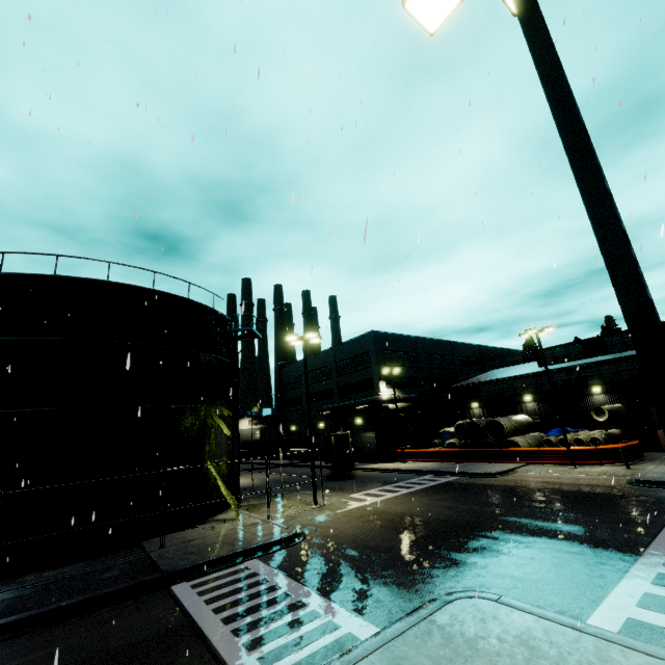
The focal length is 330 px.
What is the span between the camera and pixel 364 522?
50.5 ft

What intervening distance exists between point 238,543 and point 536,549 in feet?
34.8

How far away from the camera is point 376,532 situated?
13.7 metres

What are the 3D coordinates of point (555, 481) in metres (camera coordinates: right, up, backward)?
(13.36, -8.94, -19.94)

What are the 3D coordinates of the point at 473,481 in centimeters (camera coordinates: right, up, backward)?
(945, -1001, -2233)

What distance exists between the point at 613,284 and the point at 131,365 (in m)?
18.3

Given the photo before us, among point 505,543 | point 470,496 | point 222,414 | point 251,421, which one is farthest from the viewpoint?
point 251,421

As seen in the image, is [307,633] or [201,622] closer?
[307,633]

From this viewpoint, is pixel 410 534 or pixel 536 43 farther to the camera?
pixel 410 534

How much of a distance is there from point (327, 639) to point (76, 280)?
17.6m

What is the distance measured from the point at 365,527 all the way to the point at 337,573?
4.66 metres

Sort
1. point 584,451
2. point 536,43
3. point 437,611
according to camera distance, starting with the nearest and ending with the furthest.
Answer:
point 536,43 < point 437,611 < point 584,451

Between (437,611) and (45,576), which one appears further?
(45,576)

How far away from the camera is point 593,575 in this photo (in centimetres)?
863

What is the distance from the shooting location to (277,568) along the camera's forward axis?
10992 mm

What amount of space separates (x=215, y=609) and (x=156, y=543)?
720 centimetres

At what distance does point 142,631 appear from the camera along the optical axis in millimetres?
8047

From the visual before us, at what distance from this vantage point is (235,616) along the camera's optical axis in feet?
27.2

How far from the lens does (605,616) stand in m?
6.92

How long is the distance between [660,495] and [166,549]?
2167 cm

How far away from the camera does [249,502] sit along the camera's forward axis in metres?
22.0

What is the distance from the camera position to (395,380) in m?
40.4

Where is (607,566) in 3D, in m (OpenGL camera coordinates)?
(7.45, -6.35, -9.01)
